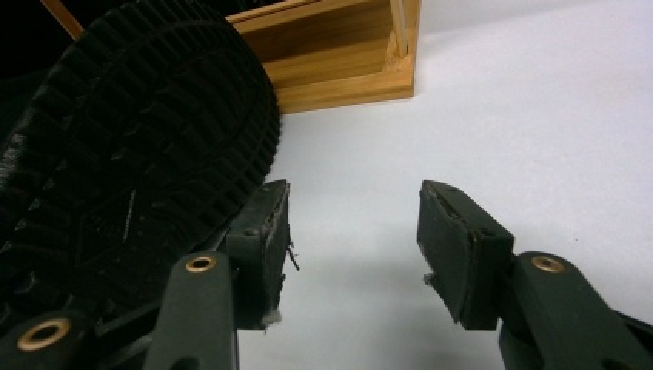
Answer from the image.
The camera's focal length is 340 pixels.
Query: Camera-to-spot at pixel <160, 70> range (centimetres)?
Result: 14.6
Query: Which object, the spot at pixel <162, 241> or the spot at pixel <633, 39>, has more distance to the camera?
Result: spot at pixel <633, 39>
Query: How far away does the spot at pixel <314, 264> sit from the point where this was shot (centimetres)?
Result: 15.1
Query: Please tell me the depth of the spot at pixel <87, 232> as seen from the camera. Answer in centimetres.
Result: 11.8
